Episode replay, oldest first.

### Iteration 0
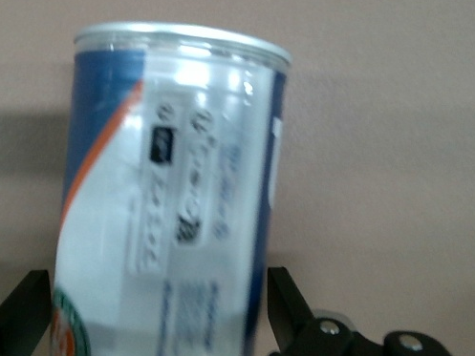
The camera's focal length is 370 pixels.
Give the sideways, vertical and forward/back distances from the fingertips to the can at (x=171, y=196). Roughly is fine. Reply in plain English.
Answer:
Go 1 cm right, 5 cm up and 6 cm back.

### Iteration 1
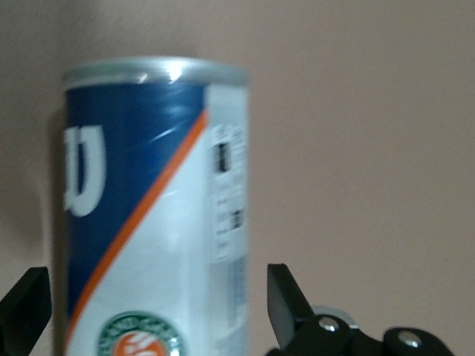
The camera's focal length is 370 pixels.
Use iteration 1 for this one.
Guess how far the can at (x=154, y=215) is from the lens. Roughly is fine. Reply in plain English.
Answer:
I'd say 13 cm.
